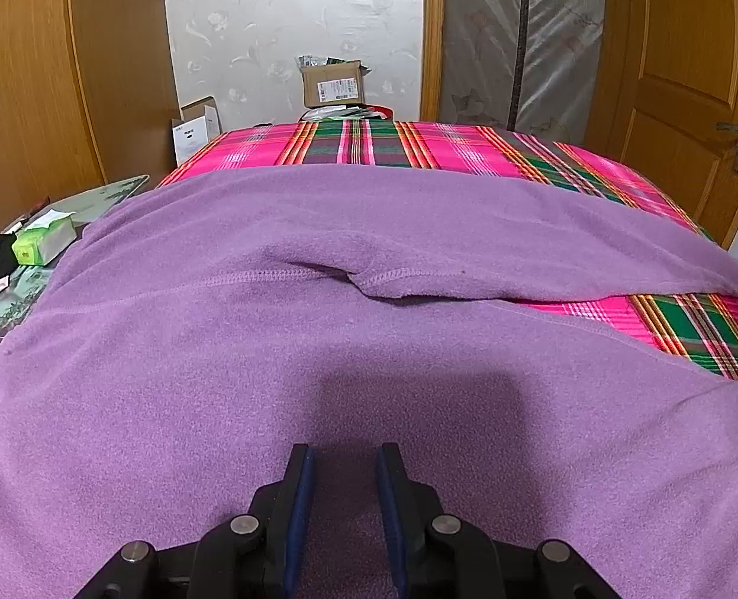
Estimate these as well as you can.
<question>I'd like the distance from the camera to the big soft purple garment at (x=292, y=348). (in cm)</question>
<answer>Along the camera's viewing axis, the big soft purple garment at (x=292, y=348) is 15.3 cm out.</answer>
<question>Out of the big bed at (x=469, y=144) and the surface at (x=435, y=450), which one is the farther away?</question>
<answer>Of the big bed at (x=469, y=144) and the surface at (x=435, y=450), the one farther from the camera is the big bed at (x=469, y=144).</answer>
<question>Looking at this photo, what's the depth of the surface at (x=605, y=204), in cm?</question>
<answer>The image puts the surface at (x=605, y=204) at a depth of 28.0 cm.</answer>
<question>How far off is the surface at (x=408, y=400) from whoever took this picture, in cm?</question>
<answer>Along the camera's viewing axis, the surface at (x=408, y=400) is 13.8 cm out.</answer>
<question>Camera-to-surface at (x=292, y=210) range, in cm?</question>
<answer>The camera's distance to the surface at (x=292, y=210) comes out to 24.4 cm.</answer>
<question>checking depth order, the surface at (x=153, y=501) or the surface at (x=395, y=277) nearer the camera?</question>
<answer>Between the surface at (x=153, y=501) and the surface at (x=395, y=277), the one more in the foreground is the surface at (x=153, y=501).</answer>
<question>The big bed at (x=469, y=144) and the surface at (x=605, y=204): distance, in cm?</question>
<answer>As the crow flies, the big bed at (x=469, y=144) to the surface at (x=605, y=204) is 22.6 cm.</answer>
